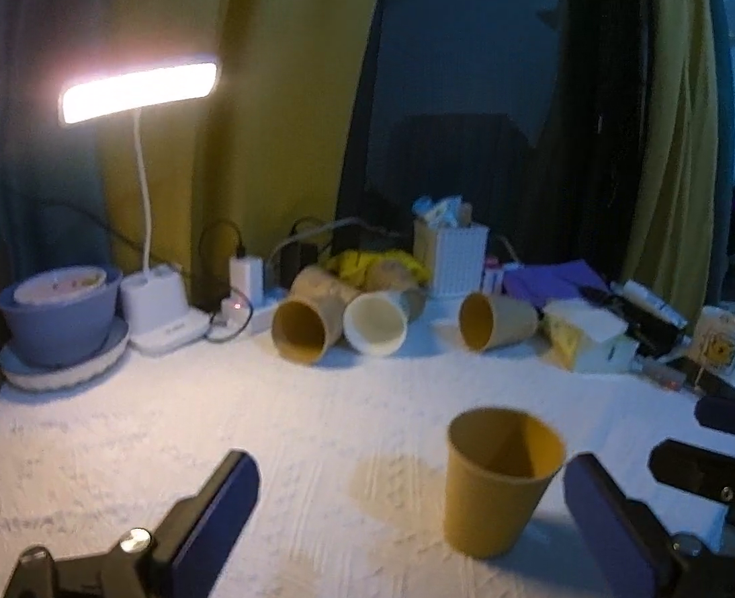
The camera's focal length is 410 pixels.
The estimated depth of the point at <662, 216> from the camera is 961 millimeters.
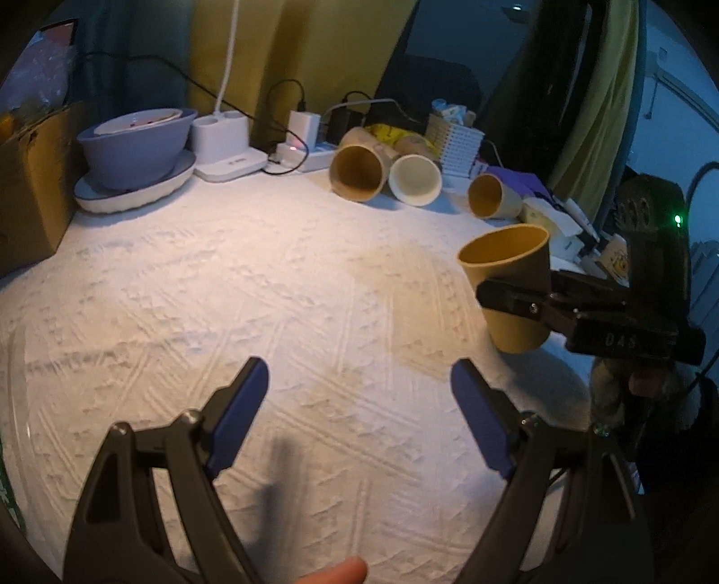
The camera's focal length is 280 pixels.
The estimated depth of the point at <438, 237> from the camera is 318 millimeters.
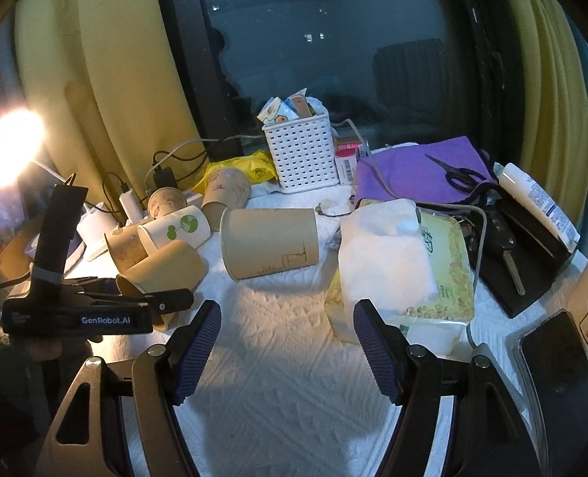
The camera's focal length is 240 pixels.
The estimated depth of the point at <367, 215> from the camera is 191 millimeters.
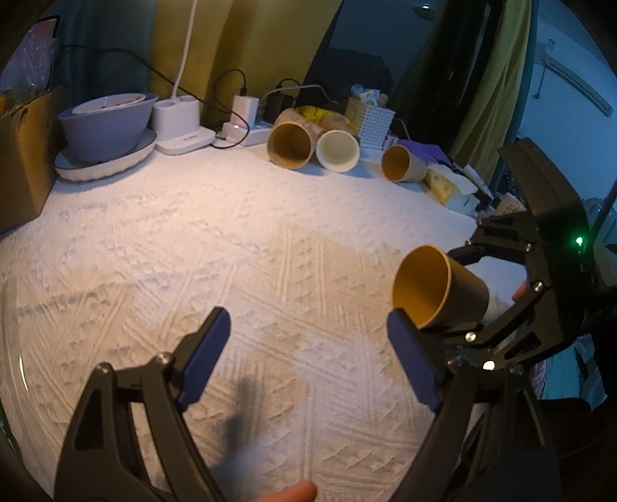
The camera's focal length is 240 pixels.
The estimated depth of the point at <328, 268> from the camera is 214 millimeters.
